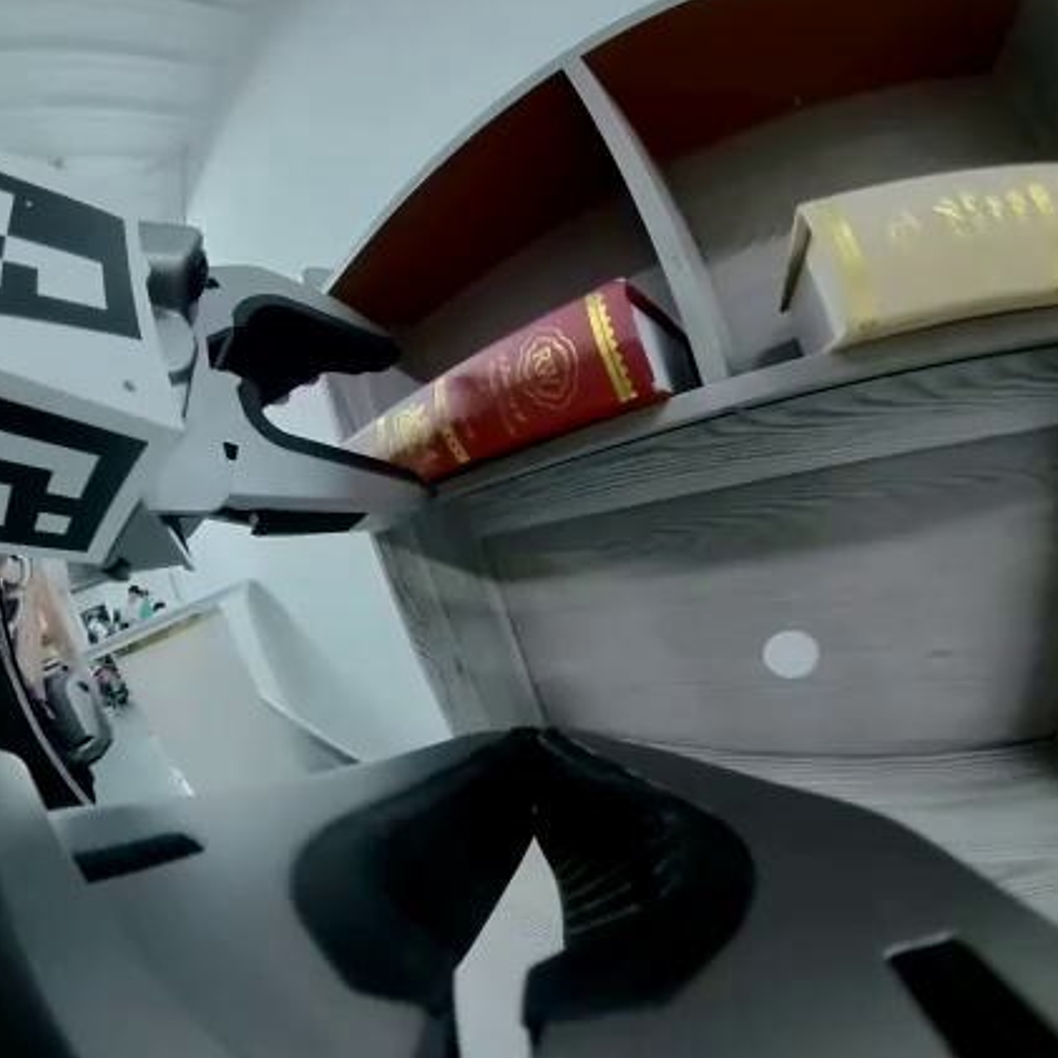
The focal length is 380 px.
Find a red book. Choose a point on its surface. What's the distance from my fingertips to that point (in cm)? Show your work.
Where the fingertips would meet: pixel (528, 713), depth ≈ 10.7 cm
Red book: pixel (513, 398), depth ≈ 16.7 cm
Ahead = object depth - fingertip depth = 16.7 - 10.7 = 6.0 cm
Right of the fingertips ≈ -1.0 cm
Down from the fingertips ≈ -11.6 cm
Straight-line distance = sqrt(ahead^2 + right^2 + down^2) = sqrt(6.0^2 + (-1.0)^2 + (-11.6)^2) = 13.1 cm
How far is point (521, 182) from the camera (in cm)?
21.7
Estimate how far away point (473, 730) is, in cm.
39.2
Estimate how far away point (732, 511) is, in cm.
29.3
